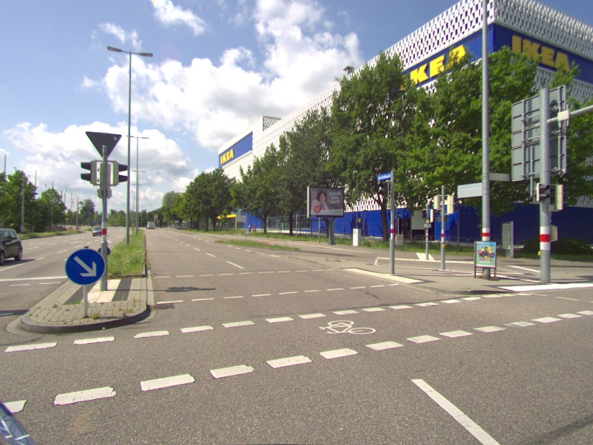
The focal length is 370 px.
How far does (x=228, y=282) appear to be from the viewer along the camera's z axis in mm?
12874

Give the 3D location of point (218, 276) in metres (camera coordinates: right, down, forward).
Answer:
(-3.01, 2.02, 14.24)

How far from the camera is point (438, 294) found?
1001 cm

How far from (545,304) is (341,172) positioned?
30408mm

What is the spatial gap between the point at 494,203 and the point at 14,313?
2855cm

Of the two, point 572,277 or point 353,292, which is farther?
point 572,277

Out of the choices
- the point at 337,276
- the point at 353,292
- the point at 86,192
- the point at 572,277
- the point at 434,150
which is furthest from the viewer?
the point at 434,150

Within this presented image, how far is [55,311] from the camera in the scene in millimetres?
8116

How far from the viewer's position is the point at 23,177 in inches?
2422

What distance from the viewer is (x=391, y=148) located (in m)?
34.1

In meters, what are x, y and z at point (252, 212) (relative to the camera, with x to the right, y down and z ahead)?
(-8.06, -1.78, 68.07)

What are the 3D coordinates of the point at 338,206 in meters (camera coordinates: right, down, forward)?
(4.06, -1.48, 35.48)

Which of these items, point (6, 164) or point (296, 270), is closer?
point (296, 270)

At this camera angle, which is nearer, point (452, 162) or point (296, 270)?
point (296, 270)

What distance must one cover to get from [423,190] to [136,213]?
33409 mm

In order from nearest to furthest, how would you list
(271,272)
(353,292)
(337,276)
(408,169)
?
(353,292) < (337,276) < (271,272) < (408,169)

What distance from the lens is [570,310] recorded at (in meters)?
8.45

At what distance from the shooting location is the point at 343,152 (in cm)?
3614

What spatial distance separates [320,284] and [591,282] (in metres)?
10.3

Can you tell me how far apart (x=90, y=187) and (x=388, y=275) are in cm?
1154

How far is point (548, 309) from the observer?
8.51m

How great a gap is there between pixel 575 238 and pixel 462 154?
1295 inches

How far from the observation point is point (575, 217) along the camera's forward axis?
161ft
